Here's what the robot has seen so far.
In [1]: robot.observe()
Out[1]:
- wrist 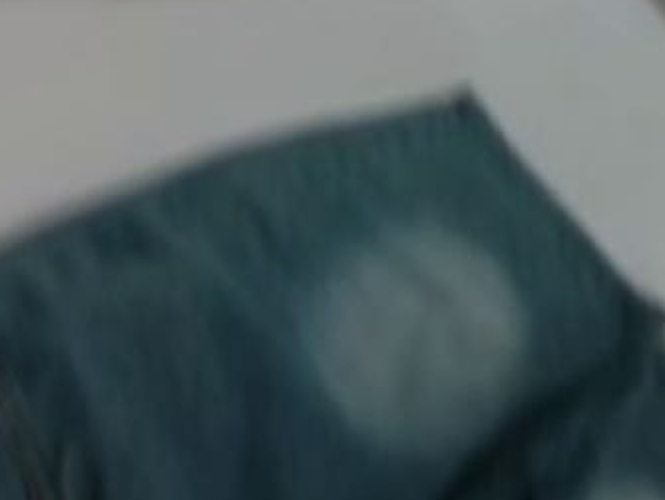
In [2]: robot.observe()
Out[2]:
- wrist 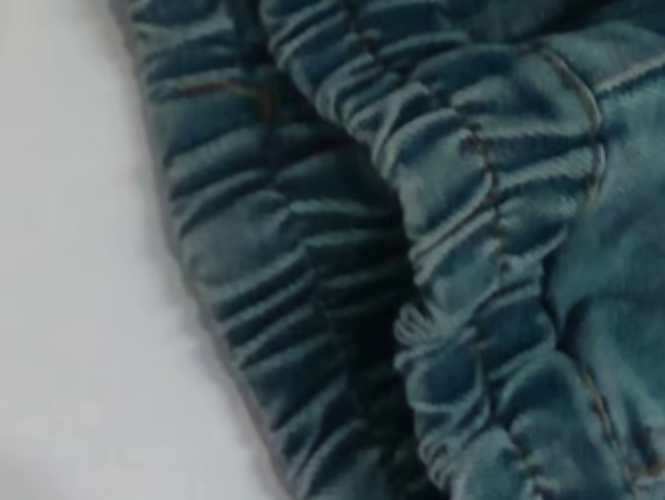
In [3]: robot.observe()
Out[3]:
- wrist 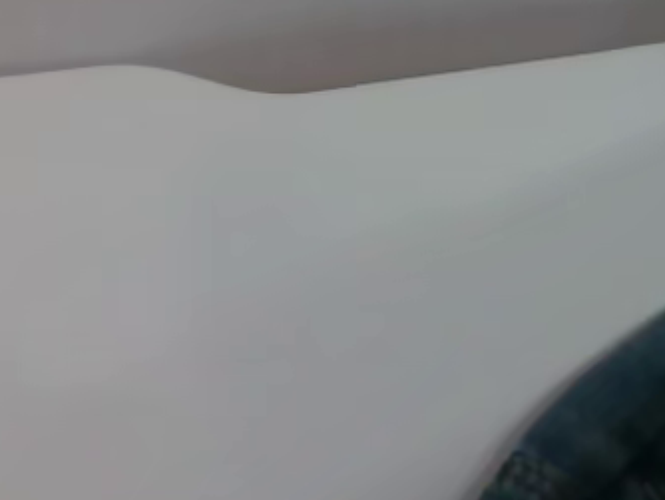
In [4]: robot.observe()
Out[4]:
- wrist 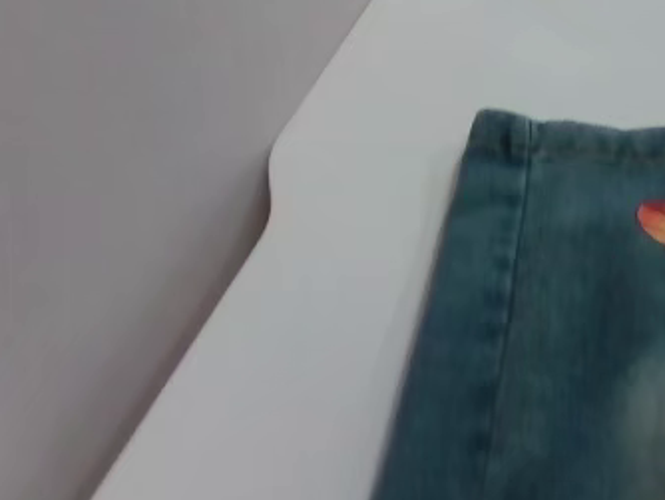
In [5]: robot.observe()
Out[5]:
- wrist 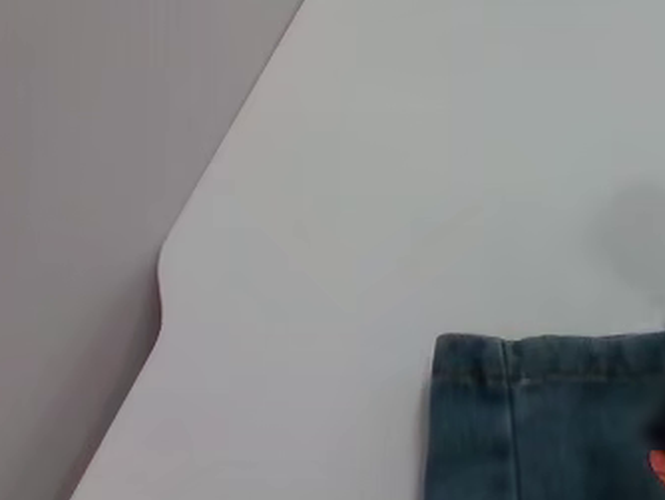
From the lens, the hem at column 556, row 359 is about 19.0 inches away.
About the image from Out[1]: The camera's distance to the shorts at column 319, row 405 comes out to 19.3 inches.
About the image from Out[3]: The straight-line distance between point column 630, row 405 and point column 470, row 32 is 7.2 inches.
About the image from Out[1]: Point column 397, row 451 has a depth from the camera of 19.8 inches.
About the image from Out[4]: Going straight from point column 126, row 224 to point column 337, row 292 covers 3.9 inches.
